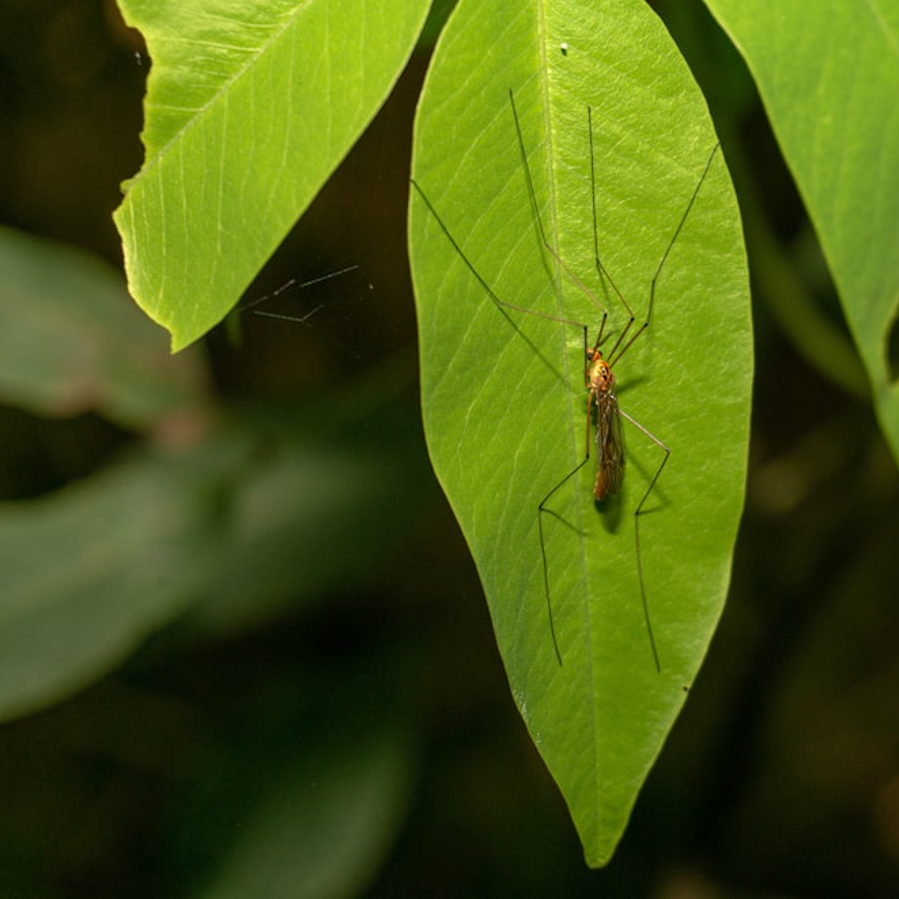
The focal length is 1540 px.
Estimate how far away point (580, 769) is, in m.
0.14
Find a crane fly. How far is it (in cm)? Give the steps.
Location: (595, 366)
Opposite edges: (513, 93), (656, 668)
Size in pixels = sqrt((656 - 513)^2 + (668 - 93)^2) = 593 px
Real size ≈ 5.6 cm
Depth = focal length * real size / size in pixels = 1540 * 5.6 / 593 = 14.5 cm
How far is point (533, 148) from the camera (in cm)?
13.7
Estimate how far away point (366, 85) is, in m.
0.13
